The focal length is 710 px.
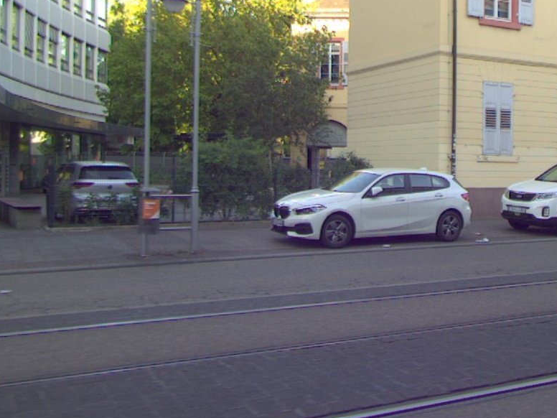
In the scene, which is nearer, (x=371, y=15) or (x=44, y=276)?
(x=44, y=276)

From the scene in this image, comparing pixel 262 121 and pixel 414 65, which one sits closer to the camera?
pixel 414 65

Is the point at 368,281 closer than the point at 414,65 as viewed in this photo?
Yes

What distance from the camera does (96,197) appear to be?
54.3 ft

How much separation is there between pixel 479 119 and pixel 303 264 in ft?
35.1

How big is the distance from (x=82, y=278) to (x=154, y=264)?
4.63ft

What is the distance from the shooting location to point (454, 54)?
1910 cm

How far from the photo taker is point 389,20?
20.9 m

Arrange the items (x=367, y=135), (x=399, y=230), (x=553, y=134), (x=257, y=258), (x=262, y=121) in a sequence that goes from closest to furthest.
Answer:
1. (x=257, y=258)
2. (x=399, y=230)
3. (x=553, y=134)
4. (x=367, y=135)
5. (x=262, y=121)

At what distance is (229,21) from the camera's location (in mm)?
28799

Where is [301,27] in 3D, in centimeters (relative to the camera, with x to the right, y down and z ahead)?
(128, -926, 3714)

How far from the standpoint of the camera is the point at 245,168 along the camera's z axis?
17.6 metres

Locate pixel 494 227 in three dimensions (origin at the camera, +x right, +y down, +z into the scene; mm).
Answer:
(5063, 420, 16178)

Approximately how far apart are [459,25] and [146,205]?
37.1 feet

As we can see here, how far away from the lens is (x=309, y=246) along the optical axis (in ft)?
42.4

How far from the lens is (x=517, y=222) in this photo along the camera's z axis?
1709 centimetres

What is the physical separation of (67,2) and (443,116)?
27.1 metres

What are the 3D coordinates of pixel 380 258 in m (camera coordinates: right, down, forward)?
(1.65, 0.77, 11.36)

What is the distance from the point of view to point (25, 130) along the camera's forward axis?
34573mm

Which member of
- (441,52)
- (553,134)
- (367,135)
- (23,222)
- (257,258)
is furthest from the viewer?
(367,135)

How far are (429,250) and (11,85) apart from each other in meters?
24.7

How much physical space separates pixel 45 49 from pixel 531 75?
25042 millimetres

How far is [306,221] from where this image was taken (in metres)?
13.3
